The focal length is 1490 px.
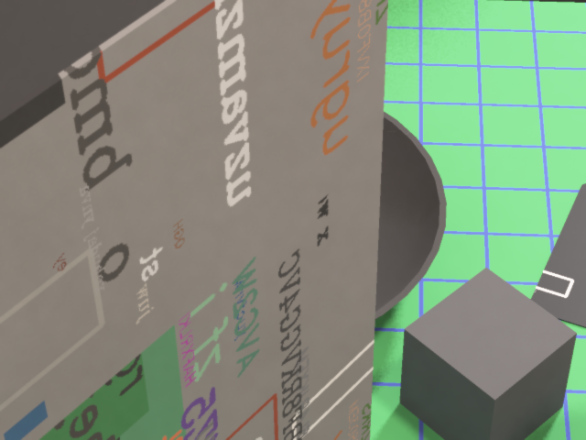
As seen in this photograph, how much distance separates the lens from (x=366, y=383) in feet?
1.478

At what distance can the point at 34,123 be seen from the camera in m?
0.270

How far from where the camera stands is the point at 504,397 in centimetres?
56.4

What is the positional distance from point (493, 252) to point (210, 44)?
15.48 inches

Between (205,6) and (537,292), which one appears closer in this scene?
(205,6)

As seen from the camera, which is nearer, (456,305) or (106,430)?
(106,430)

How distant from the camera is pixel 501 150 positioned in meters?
0.722

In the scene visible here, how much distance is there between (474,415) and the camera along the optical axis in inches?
22.68

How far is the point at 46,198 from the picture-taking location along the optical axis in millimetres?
283

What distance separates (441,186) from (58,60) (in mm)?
400

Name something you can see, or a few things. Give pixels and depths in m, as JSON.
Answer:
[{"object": "block", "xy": [485, 363], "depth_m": 0.571}]

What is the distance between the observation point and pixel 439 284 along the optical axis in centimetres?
66.3

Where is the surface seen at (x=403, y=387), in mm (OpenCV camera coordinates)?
(45, 68, 608)

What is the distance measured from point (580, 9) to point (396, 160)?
0.179 metres

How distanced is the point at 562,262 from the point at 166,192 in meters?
0.386

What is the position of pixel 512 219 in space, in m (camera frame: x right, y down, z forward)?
(0.101, 0.000, 0.690)

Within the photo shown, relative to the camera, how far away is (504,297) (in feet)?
1.949

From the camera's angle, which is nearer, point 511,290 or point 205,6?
point 205,6
